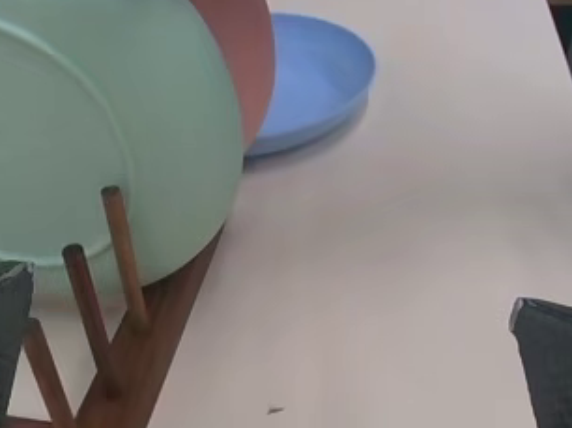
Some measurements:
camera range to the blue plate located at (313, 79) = 51.0 cm
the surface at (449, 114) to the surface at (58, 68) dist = 28.7 cm
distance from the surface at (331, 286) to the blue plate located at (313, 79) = 20.6 cm
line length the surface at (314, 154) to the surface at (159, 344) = 17.9 cm
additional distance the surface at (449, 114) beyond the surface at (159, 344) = 16.9 cm
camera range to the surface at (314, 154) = 43.8 cm
